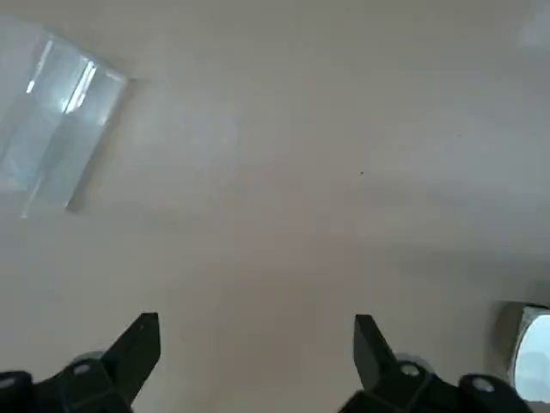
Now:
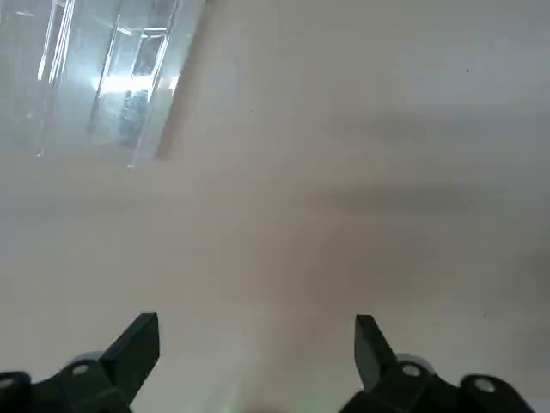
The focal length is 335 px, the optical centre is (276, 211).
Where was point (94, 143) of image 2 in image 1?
[13, 185]
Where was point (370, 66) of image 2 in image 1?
[271, 155]
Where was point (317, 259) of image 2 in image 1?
[208, 331]
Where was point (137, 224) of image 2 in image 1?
[40, 268]
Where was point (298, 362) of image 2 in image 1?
out of view
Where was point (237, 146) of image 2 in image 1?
[143, 209]
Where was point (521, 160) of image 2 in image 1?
[411, 264]
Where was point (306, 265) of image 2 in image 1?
[197, 336]
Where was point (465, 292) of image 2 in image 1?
hidden
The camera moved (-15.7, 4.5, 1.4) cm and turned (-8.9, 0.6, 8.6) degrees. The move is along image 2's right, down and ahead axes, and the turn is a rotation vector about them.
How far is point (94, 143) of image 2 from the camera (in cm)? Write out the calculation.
Match in image 1: (13, 185)
Lens distortion: small
Without the rotation = (13, 185) rotated by (8.9, -0.6, -8.6) degrees = (-2, 173)
Shift in x = -2 − 94 = -96 px
Pixels from centre = -2 − 276 = -278 px
Depth = (focal length × move right − pixels from centre × move ahead) ÷ shift = (335 × (-15.7) − (-278) × 1.4) ÷ (-96) = (-5259.5 − (-389.2)) ÷ (-96) = -4870.3 ÷ (-96) = 50.7 cm
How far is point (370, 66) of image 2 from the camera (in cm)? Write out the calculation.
Match in image 1: (271, 155)
Lens distortion: small
Without the rotation = (271, 155) rotated by (8.9, -0.6, -8.6) degrees = (255, 102)
Shift in x = 255 − 370 = -115 px
Pixels from centre = 255 − 276 = -21 px
Depth = (focal length × move right − pixels from centre × move ahead) ÷ shift = (335 × (-15.7) − (-21) × 1.4) ÷ (-115) = (-5259.5 − (-29.4)) ÷ (-115) = -5230.1 ÷ (-115) = 45.5 cm
